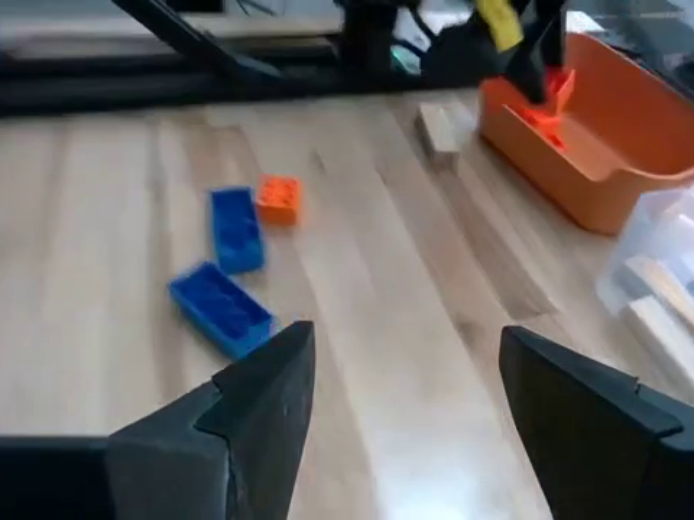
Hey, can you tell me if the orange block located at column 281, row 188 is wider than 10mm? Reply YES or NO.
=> YES
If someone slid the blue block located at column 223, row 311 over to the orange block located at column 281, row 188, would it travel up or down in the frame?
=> up
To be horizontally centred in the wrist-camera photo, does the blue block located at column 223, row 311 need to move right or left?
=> right
